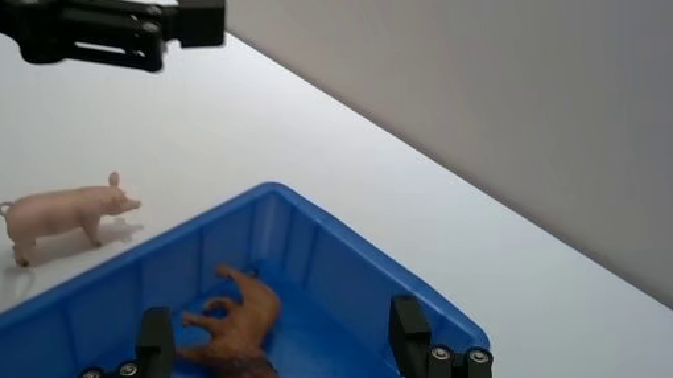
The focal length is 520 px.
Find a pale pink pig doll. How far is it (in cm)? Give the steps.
Pixel: (34, 217)
Opposite edges: (8, 236), (133, 200)
Apparent size = √((133 − 8)² + (236 − 200)²) = 130 px
Actual size ≈ 9.0 cm
Distance = focal length × actual size ÷ apparent size = 520 × 9.0 ÷ 130 = 36.0 cm
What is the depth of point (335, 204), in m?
0.476
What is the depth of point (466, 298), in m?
0.405
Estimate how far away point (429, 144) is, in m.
0.557
